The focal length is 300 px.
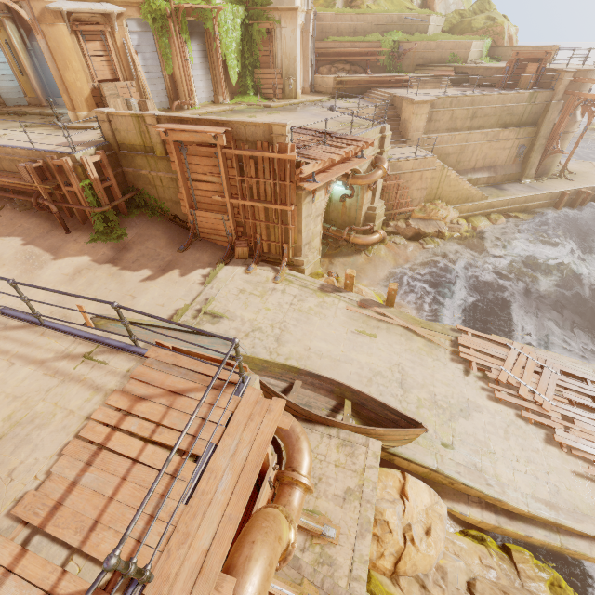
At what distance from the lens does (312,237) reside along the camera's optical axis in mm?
13633

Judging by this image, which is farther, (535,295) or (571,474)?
(535,295)

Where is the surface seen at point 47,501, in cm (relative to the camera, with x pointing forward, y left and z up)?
(329, 276, -225)

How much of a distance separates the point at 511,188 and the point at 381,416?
22910mm

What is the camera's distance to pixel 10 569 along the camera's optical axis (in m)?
2.87

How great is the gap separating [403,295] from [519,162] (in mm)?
16949

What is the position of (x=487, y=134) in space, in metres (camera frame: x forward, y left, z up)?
(20.61, -13.17, 11.30)

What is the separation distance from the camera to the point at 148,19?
1483cm

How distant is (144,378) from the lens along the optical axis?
4469 millimetres

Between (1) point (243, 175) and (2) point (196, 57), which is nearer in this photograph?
(1) point (243, 175)

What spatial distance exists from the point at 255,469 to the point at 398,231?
59.9 feet

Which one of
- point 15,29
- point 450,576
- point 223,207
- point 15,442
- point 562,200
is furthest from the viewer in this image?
point 562,200

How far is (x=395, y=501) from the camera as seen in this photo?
6.83m

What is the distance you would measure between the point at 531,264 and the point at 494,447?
14.3 metres

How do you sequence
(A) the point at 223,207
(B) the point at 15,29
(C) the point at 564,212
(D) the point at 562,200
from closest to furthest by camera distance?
(A) the point at 223,207
(B) the point at 15,29
(D) the point at 562,200
(C) the point at 564,212

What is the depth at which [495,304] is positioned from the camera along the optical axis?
52.1 ft

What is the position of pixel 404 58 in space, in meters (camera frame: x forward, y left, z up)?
(22.95, -8.28, 18.47)

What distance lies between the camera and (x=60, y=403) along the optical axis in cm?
423

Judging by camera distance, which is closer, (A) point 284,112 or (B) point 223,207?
(B) point 223,207

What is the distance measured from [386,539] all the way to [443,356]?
676 cm

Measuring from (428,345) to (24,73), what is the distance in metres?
26.8

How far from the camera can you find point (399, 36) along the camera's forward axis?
22594 mm

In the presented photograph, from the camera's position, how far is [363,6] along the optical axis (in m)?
24.5
